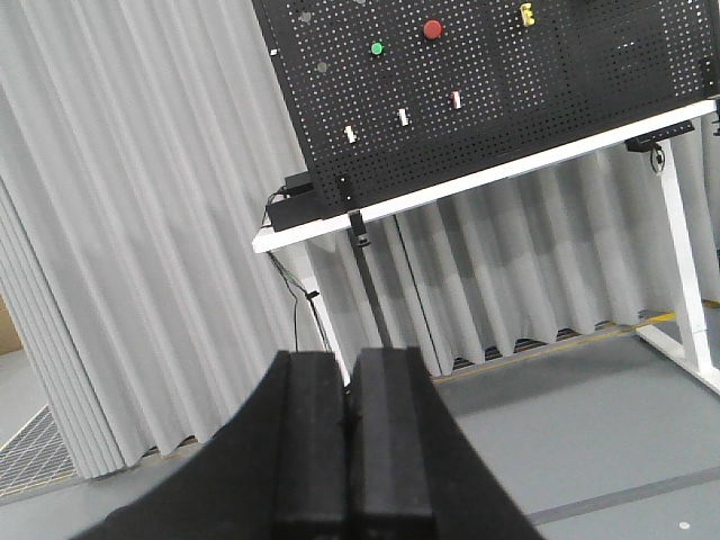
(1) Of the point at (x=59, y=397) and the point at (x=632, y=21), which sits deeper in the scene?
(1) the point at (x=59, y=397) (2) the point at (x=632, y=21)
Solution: (1) the point at (x=59, y=397)
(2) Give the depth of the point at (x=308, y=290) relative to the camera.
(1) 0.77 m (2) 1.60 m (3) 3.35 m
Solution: (2) 1.60 m
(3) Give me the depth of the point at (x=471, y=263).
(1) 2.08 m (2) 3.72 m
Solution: (1) 2.08 m
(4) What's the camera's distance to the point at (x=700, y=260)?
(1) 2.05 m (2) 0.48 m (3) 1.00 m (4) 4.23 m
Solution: (1) 2.05 m
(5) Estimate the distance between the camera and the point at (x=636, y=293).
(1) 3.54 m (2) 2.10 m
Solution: (2) 2.10 m
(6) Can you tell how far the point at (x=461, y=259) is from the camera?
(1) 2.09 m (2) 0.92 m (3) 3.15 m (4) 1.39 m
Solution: (1) 2.09 m
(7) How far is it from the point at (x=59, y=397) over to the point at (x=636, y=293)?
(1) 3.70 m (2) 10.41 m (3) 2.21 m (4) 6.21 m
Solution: (3) 2.21 m
